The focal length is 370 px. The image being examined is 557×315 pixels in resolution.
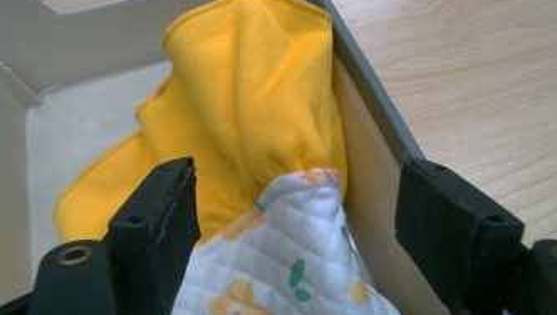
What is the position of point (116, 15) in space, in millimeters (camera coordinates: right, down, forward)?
(-101, -88, 222)

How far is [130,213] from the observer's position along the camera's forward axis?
7.3cm

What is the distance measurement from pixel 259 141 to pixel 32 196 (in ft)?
0.555

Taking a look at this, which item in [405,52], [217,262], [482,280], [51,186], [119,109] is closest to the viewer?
[482,280]

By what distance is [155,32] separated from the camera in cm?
24.1

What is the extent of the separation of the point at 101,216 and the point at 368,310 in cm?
13.5

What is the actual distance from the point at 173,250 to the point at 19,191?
178mm

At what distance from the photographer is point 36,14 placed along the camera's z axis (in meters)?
0.202

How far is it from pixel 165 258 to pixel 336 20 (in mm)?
128

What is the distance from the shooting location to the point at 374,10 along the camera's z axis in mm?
293

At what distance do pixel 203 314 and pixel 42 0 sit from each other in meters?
0.202

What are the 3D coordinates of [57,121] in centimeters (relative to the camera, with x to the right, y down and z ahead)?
(-14.7, -2.4, 23.5)

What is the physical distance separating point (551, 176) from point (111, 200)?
10.11 inches

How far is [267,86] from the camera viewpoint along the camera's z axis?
13.0cm

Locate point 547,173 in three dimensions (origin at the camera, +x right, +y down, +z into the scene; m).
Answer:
(0.166, 0.010, 0.231)

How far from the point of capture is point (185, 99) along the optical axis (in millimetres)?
164

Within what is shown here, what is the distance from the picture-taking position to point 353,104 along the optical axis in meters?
0.162

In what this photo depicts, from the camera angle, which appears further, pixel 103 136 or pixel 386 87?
pixel 386 87

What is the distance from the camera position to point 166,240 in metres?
0.076

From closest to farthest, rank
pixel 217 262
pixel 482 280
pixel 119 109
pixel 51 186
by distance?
1. pixel 482 280
2. pixel 217 262
3. pixel 51 186
4. pixel 119 109

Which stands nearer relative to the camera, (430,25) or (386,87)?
(386,87)

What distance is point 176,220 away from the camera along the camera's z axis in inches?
3.27

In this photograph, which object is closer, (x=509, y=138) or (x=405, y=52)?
(x=509, y=138)
